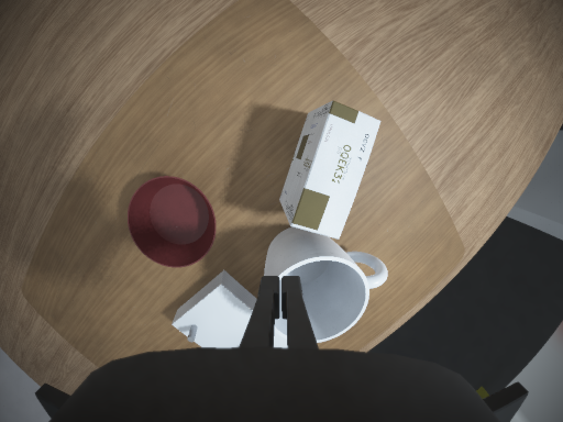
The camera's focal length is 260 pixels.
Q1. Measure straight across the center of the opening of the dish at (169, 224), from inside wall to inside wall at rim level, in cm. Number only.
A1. 7.3

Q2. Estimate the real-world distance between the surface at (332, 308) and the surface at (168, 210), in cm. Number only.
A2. 16.2

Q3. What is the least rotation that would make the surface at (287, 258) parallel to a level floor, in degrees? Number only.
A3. 89

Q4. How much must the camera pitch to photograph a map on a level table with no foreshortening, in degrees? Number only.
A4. 16

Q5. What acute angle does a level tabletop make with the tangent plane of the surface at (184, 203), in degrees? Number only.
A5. 0

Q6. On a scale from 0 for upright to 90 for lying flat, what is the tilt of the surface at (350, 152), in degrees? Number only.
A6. 90

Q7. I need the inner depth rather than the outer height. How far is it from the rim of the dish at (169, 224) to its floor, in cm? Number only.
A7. 2.5

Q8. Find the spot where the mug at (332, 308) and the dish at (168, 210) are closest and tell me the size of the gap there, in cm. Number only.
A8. 4.4

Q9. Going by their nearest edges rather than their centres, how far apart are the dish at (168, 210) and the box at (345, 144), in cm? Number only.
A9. 5.1

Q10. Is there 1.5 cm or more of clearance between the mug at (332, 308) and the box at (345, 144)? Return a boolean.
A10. false

